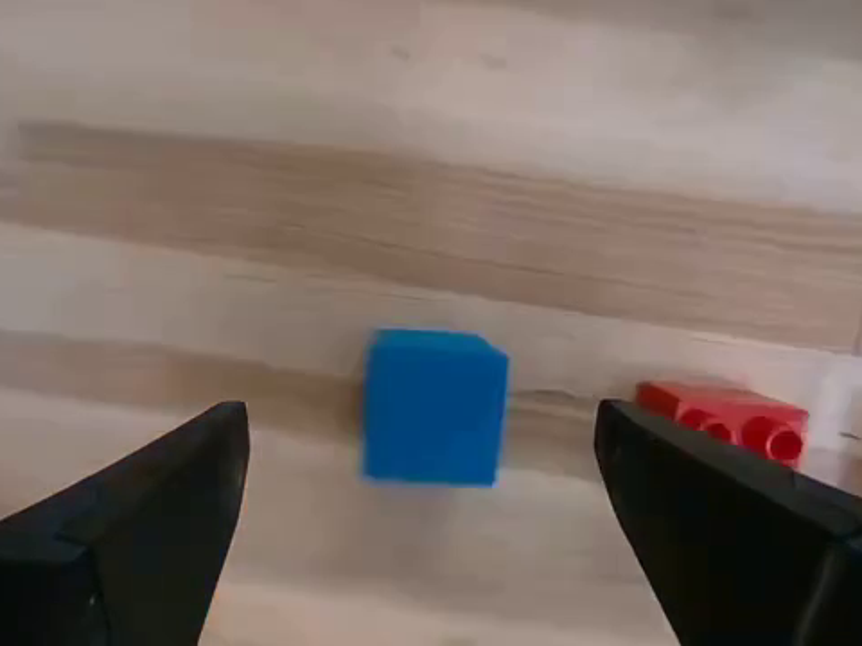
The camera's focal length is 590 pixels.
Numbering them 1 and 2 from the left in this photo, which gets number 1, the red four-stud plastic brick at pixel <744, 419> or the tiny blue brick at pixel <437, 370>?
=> The tiny blue brick
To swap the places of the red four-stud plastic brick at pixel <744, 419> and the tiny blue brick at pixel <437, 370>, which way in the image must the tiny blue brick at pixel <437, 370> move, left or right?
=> Right
